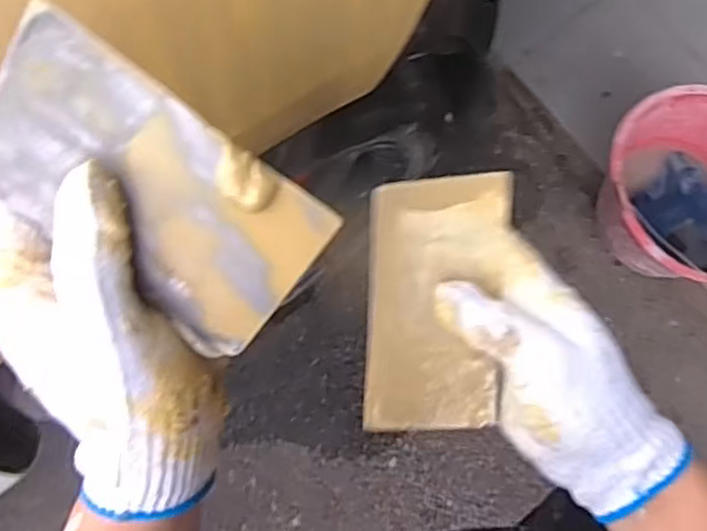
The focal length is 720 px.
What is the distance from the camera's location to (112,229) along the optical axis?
0.266 metres

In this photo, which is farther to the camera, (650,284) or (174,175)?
(650,284)

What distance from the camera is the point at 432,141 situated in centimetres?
102.1

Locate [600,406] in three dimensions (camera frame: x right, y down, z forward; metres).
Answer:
(0.118, 0.067, 0.350)

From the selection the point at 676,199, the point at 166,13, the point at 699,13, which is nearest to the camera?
the point at 166,13

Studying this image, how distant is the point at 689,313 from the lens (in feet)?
4.252

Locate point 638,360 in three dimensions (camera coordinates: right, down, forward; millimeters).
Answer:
(506, 168, 1293)

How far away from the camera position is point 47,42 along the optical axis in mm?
260

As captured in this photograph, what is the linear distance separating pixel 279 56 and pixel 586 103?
100.8cm

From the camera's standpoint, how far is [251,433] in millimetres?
1281

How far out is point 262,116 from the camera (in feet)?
1.840

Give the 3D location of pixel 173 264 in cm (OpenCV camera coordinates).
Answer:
(-7.3, 0.0, 29.3)

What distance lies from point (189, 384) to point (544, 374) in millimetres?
169

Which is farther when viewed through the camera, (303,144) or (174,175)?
(303,144)

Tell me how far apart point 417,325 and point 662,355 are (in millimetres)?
1050

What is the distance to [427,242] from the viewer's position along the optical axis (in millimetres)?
384

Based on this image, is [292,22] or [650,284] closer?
[292,22]

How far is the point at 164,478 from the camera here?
0.302 m

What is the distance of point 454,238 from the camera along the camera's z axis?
1.262 ft

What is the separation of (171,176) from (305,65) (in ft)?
0.960

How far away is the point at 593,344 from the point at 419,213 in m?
0.108

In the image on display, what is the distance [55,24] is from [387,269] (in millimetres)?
198

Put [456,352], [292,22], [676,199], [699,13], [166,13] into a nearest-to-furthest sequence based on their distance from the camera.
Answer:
[456,352] → [166,13] → [292,22] → [676,199] → [699,13]
